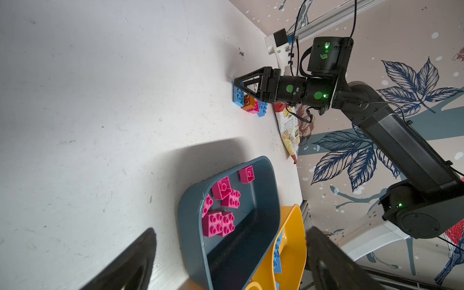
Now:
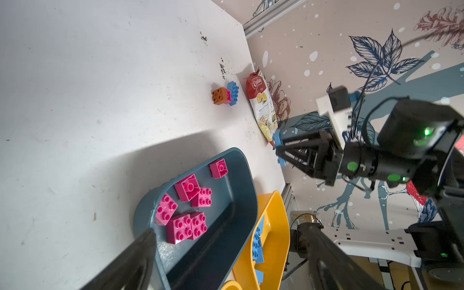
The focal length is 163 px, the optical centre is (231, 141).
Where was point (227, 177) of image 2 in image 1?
[252, 184]
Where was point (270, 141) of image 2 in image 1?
[291, 154]
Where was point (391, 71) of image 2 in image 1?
[425, 98]
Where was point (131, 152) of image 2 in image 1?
[180, 148]
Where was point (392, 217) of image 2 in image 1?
[419, 252]
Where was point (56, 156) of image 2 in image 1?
[130, 144]
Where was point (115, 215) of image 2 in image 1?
[164, 201]
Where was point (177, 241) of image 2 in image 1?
[210, 234]
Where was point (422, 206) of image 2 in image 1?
[454, 246]
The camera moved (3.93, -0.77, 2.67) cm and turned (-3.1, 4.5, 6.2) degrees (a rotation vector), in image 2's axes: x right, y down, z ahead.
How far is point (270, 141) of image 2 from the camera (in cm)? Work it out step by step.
Same point in image 1: (291, 154)
Lens distortion: small
Corrected for the turn = (291, 154) rotated by (3.1, -4.5, -6.2) degrees = (277, 139)
Shift in x = 277 - 270 = 7 px, too small to triangulate
Depth by eye ≈ 64.0 cm
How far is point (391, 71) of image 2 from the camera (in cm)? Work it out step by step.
Same point in image 1: (425, 98)
Lens distortion: small
Corrected for the turn = (425, 98) rotated by (3.1, -4.5, -6.2) degrees = (394, 74)
Shift in x = 394 - 391 = 3 px, too small to triangulate
Depth by eye ≈ 54.6 cm
